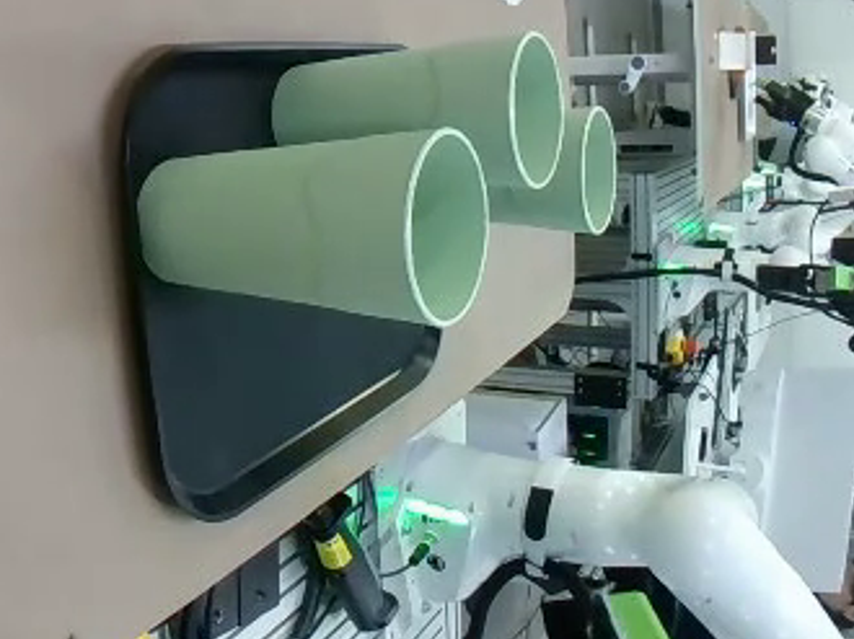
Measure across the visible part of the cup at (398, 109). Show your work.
Real span ≈ 17.1 cm
Opposite edges: (273, 109), (562, 109)
Span in pixels = 562 - 273 = 289 px
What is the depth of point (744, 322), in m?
3.111
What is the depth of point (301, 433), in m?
0.603
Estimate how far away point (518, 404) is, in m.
2.486
